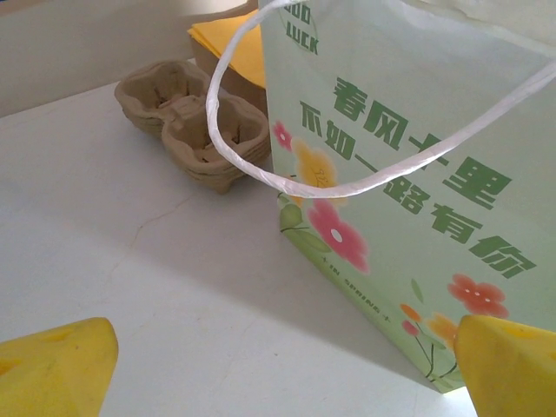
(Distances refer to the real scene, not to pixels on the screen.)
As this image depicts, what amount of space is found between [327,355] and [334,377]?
0.059ft

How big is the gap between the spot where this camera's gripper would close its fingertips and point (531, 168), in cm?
9.6

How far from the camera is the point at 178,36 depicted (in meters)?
0.569

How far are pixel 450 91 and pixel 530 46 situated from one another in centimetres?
2.6

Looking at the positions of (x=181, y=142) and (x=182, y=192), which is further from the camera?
(x=182, y=192)

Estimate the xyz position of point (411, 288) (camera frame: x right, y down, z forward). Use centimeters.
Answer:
(8.5, 5.1, 21.7)

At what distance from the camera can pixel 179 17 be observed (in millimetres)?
549

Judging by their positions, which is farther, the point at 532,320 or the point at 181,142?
the point at 181,142

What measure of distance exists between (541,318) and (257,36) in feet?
1.624

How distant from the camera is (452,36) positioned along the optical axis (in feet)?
0.353

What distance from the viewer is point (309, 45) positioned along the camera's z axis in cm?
16.4

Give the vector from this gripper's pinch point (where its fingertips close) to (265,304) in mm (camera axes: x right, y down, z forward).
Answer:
(-14, 56, 229)

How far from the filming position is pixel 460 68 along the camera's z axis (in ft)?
0.363

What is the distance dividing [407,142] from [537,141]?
0.049 m

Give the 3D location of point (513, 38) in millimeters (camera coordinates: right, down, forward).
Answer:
(68, -49, 97)

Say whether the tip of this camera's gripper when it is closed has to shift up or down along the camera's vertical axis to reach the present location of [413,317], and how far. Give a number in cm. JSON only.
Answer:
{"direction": "down", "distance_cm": 4.2}

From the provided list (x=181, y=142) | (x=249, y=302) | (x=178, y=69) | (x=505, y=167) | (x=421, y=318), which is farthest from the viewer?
(x=178, y=69)

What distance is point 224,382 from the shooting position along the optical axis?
0.931 feet

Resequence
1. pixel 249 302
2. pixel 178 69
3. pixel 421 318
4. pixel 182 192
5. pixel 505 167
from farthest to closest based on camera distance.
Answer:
1. pixel 178 69
2. pixel 182 192
3. pixel 249 302
4. pixel 421 318
5. pixel 505 167

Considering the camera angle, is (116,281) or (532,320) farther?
(116,281)

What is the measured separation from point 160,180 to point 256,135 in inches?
5.31

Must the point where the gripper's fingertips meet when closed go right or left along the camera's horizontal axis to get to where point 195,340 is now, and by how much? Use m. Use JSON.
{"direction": "left", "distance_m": 0.075}

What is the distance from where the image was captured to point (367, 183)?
0.101 meters

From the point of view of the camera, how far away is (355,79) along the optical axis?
15.1 cm

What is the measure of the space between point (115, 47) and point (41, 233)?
1.056ft

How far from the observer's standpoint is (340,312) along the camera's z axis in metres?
0.316

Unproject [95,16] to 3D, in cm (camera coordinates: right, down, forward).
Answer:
(-26.6, -27.8, 49.2)
